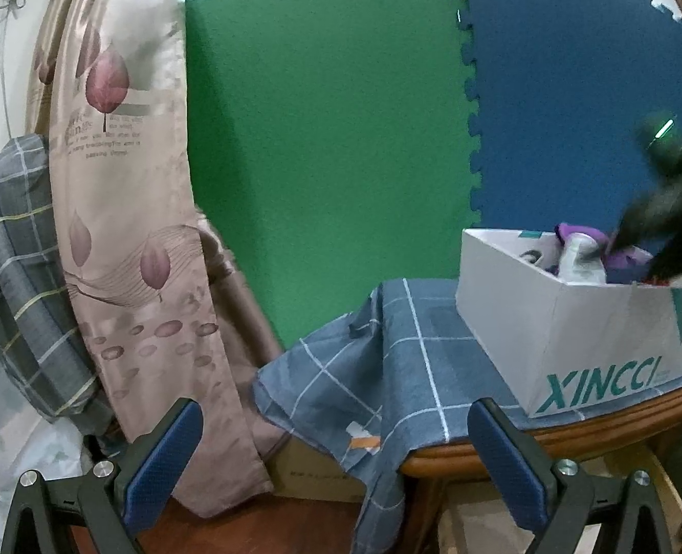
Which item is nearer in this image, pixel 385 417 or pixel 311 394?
pixel 385 417

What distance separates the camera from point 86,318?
1.309 ft

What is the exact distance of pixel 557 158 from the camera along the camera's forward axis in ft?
1.621

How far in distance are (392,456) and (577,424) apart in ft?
0.527

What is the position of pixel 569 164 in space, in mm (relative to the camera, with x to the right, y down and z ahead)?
(462, -243, 491)

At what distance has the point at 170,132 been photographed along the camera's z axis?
0.478 metres

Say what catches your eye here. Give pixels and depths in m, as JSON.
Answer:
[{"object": "white cardboard box", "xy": [594, 335], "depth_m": 0.177}]

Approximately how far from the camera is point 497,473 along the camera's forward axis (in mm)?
77

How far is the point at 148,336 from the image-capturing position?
0.474m

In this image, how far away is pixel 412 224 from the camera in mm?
614

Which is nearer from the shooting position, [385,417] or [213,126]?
[385,417]

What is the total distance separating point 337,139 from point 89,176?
0.460 m

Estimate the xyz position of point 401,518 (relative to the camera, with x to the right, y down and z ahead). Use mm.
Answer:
(66, 250, 254)

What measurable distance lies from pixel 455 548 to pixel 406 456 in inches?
6.22

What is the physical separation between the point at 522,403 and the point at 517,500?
0.610 ft

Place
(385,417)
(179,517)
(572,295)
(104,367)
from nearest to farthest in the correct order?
(572,295) → (385,417) → (104,367) → (179,517)

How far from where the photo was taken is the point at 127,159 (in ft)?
1.403

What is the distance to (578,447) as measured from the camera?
0.176m
